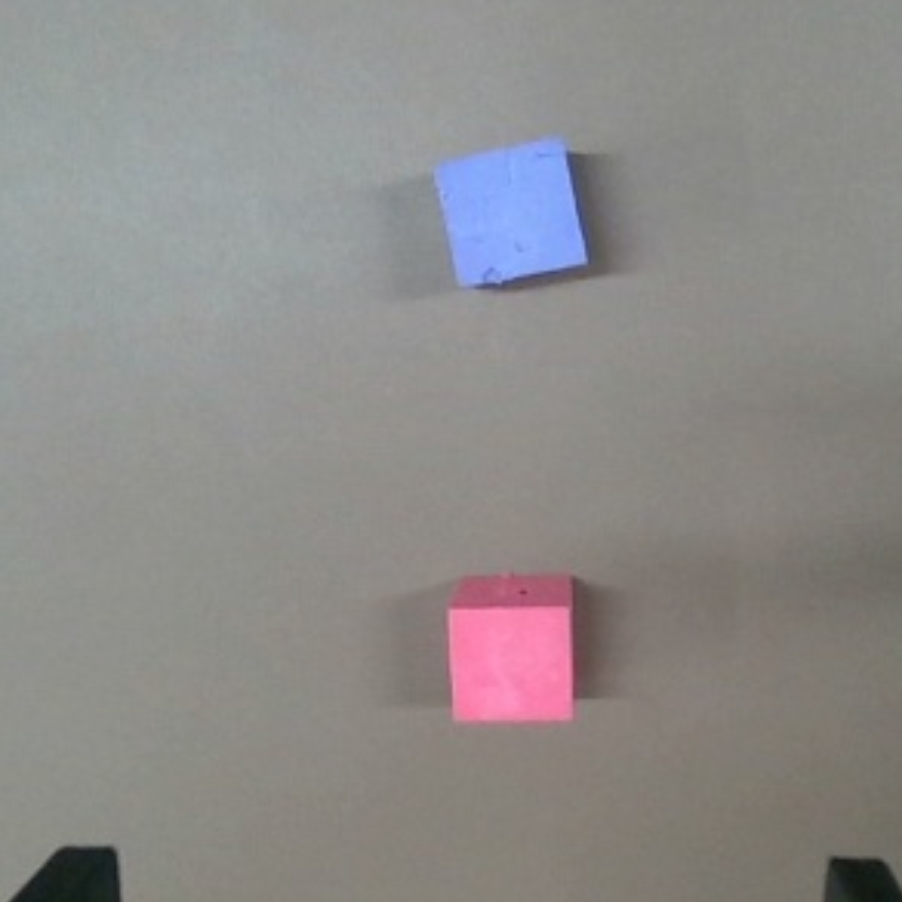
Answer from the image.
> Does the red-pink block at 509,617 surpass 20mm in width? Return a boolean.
true
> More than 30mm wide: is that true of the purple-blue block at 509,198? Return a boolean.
true
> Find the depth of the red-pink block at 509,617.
587mm
